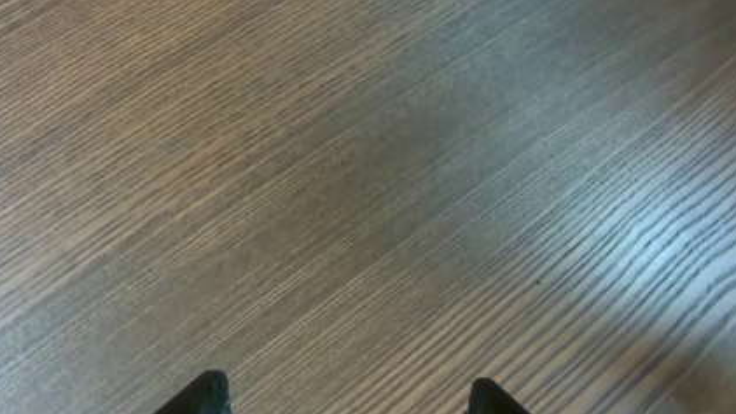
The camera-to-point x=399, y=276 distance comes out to 29.8 cm.
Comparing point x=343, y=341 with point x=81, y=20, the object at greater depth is point x=343, y=341.
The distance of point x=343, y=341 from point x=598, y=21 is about 23.6 cm.
